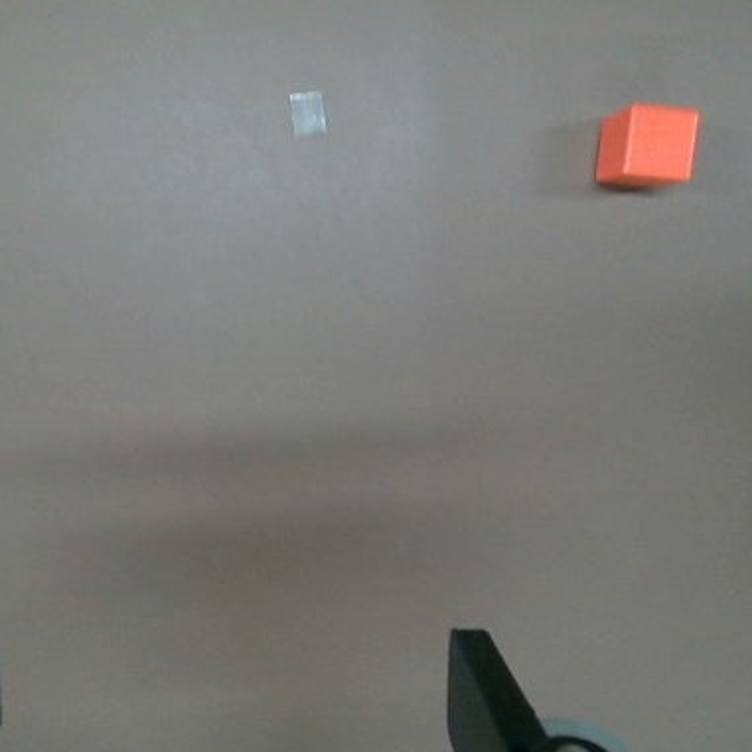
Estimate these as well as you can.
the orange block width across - 6.2cm.
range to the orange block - 53.3cm.
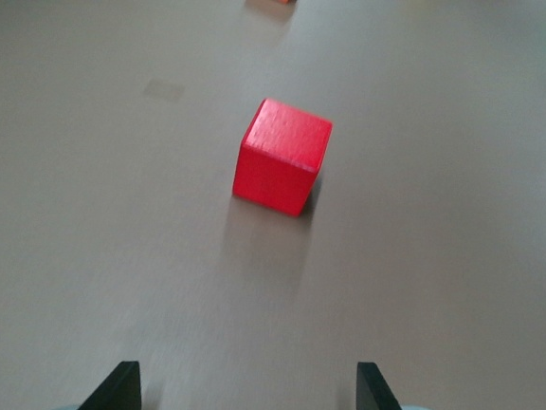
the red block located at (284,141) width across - 4.9cm.
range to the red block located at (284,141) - 22.5cm.
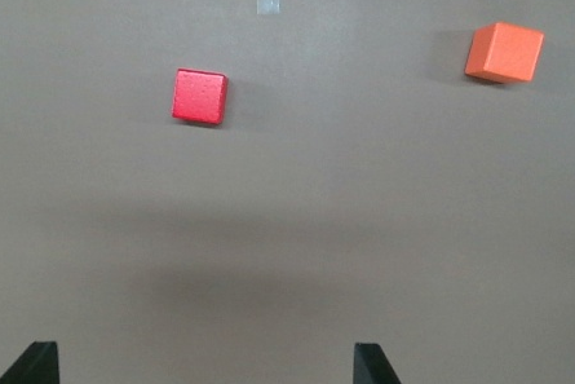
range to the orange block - 48.7cm.
